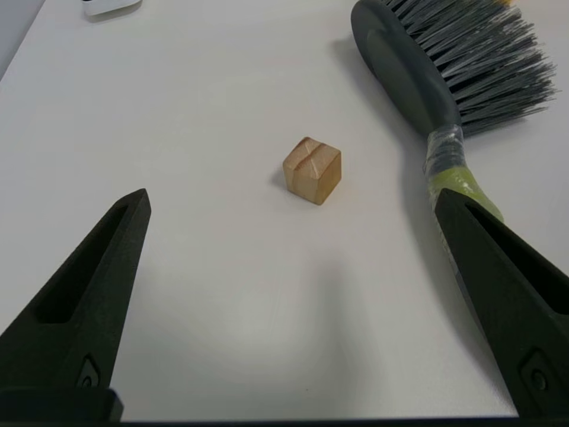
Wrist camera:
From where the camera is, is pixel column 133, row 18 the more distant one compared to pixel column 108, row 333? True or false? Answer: true
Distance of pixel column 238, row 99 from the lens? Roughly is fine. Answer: approx. 30 centimeters
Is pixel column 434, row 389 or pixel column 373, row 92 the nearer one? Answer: pixel column 434, row 389
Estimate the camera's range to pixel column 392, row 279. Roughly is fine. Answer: approx. 20 centimeters
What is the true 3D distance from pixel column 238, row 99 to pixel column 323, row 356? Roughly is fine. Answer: approx. 20 centimeters
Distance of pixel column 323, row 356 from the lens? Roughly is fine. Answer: approx. 18 centimeters
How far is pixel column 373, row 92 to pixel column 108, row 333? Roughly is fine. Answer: approx. 25 centimeters
